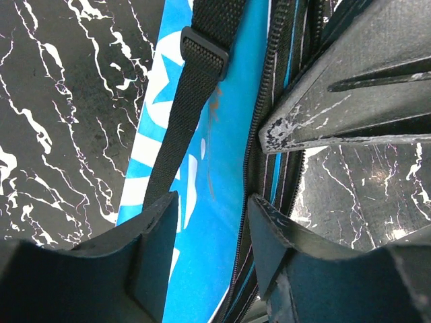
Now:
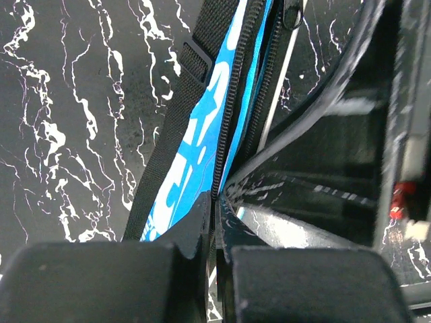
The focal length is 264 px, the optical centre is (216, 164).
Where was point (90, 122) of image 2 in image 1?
[40, 135]
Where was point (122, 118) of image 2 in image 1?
[76, 121]
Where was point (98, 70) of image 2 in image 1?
[33, 71]
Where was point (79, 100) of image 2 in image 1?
[20, 111]
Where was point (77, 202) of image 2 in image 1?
[50, 227]
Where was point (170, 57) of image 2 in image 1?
[114, 39]
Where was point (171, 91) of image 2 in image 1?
[126, 80]
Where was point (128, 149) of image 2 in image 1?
[93, 156]
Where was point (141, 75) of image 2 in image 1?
[85, 67]
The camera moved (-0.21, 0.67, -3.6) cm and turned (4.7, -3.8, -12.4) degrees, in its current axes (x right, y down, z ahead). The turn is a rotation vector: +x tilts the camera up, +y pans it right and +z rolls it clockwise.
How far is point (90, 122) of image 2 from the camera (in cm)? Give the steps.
Same point in image 1: (40, 135)
Lens distortion: small
Without the rotation = (40, 135) rotated by (-4.7, 3.8, 12.4) degrees = (73, 124)
Parallax in x = 73 - 90 = -17 px
Pixels from centre = 73 - 216 = -143 px
Depth = (focal length * move right - pixels from centre * move ahead) / parallax = (264 * (-0.21) - (-143) * (-3.6)) / (-17) = (-55.44 - 514.8) / (-17) = -570.24 / (-17) = 33.5 cm
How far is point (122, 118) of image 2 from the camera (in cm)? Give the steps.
Same point in image 1: (76, 121)
Lens distortion: small
Without the rotation = (76, 121) rotated by (-4.7, 3.8, 12.4) degrees = (109, 118)
Parallax in x = 109 - 122 = -13 px
Pixels from centre = 109 - 216 = -107 px
Depth = (focal length * move right - pixels from centre * move ahead) / parallax = (264 * (-0.21) - (-107) * (-3.6)) / (-13) = (-55.44 - 385.2) / (-13) = -440.64 / (-13) = 33.9 cm
